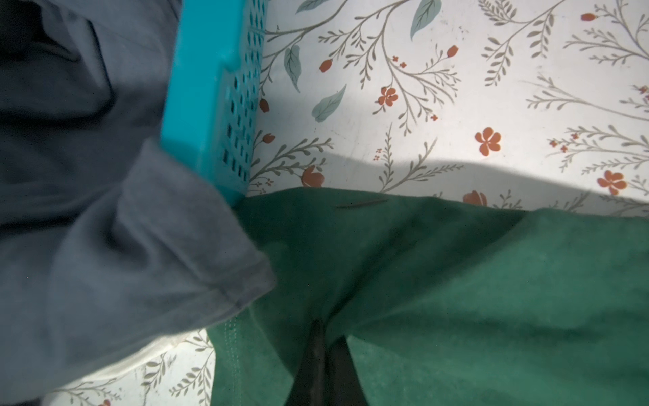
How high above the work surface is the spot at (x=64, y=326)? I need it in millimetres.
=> It's 112 millimetres up.
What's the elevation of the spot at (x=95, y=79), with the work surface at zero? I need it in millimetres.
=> It's 36 millimetres up.
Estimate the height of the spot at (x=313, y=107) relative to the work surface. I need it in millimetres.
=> It's 0 millimetres up.
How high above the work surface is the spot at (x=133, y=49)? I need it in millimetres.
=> Its height is 45 millimetres.
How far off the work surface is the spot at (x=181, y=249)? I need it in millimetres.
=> It's 109 millimetres up.
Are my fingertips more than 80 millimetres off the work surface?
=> No
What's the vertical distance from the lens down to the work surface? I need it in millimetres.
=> It's 152 millimetres up.
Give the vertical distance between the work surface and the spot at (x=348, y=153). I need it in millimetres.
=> Its height is 0 millimetres.
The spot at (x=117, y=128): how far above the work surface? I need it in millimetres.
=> It's 28 millimetres up.
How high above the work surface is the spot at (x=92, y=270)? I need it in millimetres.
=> It's 113 millimetres up.
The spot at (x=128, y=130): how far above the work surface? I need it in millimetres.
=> Its height is 27 millimetres.
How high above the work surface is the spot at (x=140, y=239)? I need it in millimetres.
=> Its height is 111 millimetres.
